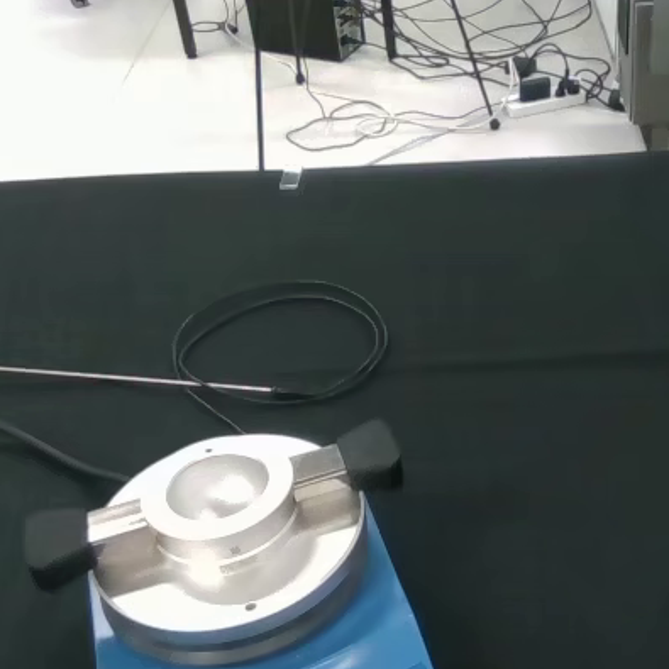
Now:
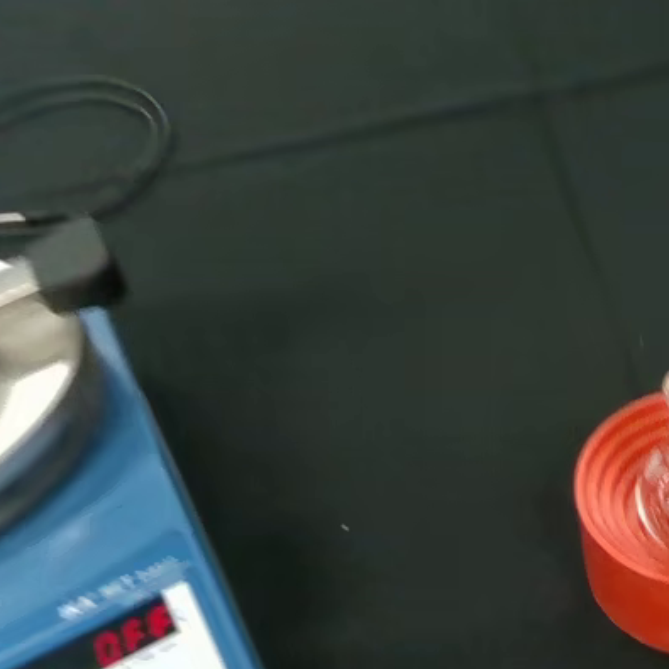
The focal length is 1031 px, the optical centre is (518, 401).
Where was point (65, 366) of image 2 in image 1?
[353, 529]
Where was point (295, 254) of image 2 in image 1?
[485, 453]
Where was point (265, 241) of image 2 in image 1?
[461, 439]
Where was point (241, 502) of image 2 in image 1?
[440, 648]
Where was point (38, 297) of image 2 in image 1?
[344, 476]
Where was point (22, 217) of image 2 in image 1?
[271, 391]
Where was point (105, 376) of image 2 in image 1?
[371, 540]
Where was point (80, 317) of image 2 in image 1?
[365, 494]
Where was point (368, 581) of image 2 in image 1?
out of view
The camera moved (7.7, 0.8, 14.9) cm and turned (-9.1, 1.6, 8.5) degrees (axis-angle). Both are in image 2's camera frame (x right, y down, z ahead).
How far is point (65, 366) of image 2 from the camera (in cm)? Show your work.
Match in image 1: (353, 529)
Lens distortion: small
With the camera's turn undone = (353, 529) rotated by (9.1, -1.6, -8.5) degrees = (334, 390)
Shift in x = 334 − 65 = 269 px
Pixels from centre = 334 − 518 = -184 px
Depth = (focal length × move right − pixels from centre × move ahead) / shift = (1031 × 7.7 − (-184) × 14.9) / 269 = (7938.7 − (-2741.6)) / 269 = 10680.3 / 269 = 39.7 cm
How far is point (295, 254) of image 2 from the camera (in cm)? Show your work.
Match in image 1: (485, 453)
Lens distortion: small
With the camera's turn undone = (485, 453) rotated by (9.1, -1.6, -8.5) degrees = (452, 296)
Shift in x = 452 − 295 = 157 px
Pixels from centre = 452 − 518 = -66 px
Depth = (focal length × move right − pixels from centre × move ahead) / shift = (1031 × 7.7 − (-66) × 14.9) / 157 = (7938.7 − (-983.4)) / 157 = 8922.1 / 157 = 56.8 cm
